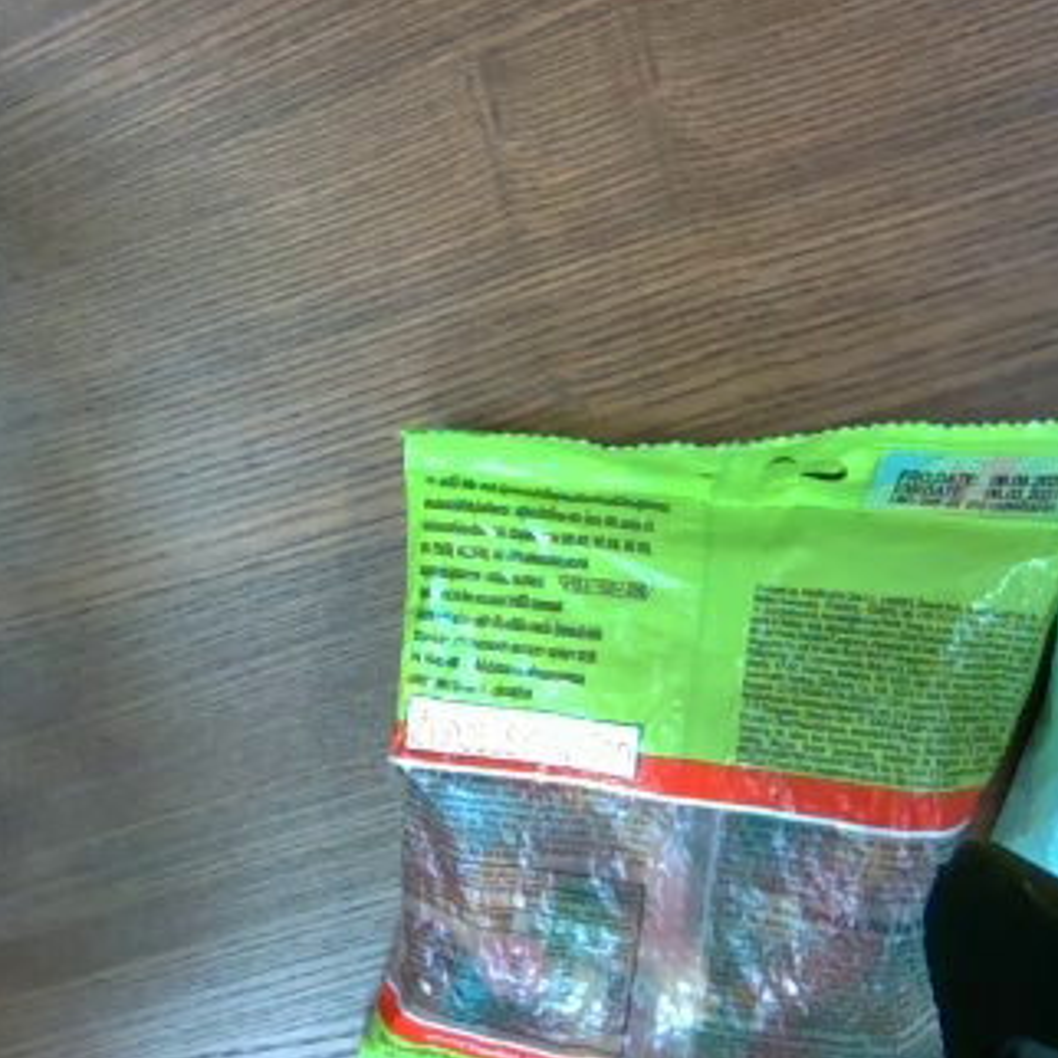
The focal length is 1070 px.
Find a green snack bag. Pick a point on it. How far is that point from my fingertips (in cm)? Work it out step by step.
Where the fingertips would meet: pixel (394, 903), depth ≈ 9.5 cm
Green snack bag: pixel (724, 625), depth ≈ 22.0 cm
Forward = object depth − fingertip depth = 22.0 − 9.5 = 12.5 cm
Right of the fingertips ≈ 6.7 cm
Down from the fingertips ≈ -1.3 cm
Distance = √(forward² + right² + down²) = √(12.5² + 6.7² + (-1.3)²) = 14.2 cm
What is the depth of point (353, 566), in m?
0.259
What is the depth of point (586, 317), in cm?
24.4
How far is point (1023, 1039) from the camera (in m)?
0.081
